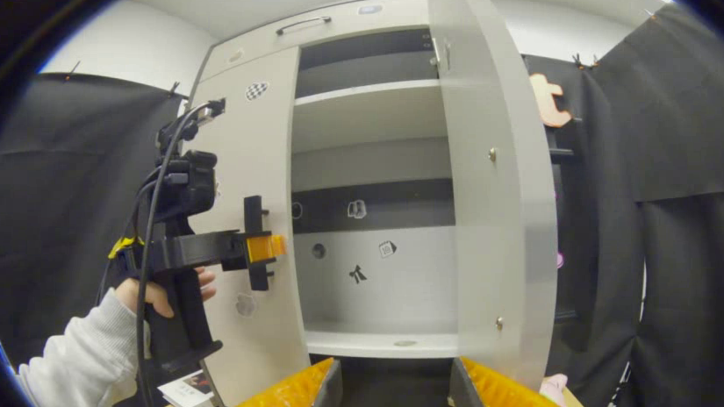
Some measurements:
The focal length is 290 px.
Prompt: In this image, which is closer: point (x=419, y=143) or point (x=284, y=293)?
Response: Closer: point (x=284, y=293)

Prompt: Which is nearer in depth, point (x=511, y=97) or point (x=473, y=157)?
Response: Point (x=511, y=97), I think.

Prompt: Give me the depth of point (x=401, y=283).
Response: Depth: 18.4 inches.

